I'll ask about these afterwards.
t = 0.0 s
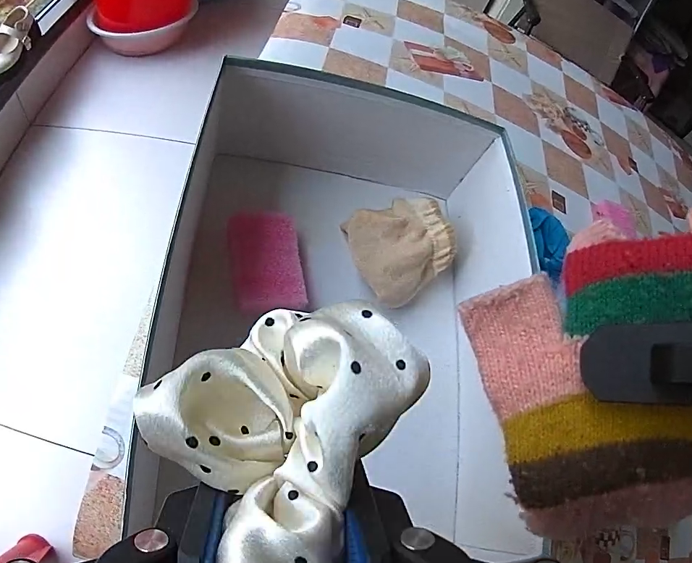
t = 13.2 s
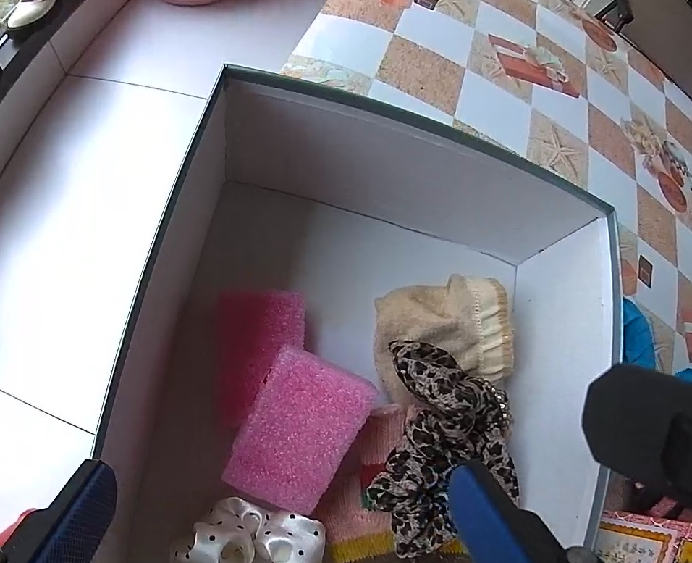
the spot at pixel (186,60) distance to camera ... 37 in
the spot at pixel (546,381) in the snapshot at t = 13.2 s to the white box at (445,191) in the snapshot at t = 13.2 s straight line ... 5 in
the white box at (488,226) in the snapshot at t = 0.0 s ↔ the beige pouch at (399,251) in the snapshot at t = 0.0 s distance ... 3 in
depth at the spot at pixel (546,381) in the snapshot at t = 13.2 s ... 9 in
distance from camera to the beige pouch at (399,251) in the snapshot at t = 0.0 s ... 12 in
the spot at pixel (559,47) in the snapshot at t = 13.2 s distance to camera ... 15 in
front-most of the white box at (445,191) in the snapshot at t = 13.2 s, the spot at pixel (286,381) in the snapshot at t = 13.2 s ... The spot at pixel (286,381) in the snapshot at t = 13.2 s
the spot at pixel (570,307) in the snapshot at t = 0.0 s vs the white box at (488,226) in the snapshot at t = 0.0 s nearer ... The spot at pixel (570,307) in the snapshot at t = 0.0 s
